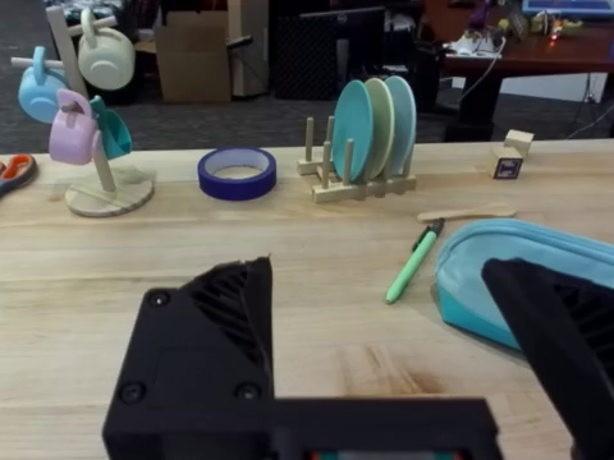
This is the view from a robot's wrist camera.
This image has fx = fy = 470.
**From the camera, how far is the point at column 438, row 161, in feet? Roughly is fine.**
2

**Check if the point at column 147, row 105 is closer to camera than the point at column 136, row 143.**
No

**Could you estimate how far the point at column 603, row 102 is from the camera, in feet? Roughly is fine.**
10

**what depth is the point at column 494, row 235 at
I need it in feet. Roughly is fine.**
1

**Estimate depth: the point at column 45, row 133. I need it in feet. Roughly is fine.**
9

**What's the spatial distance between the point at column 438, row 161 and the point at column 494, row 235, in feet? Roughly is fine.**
1

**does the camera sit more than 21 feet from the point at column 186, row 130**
No

